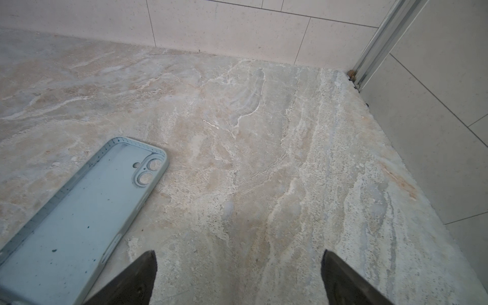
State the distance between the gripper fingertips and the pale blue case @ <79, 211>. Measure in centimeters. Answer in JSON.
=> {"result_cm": 16.1}
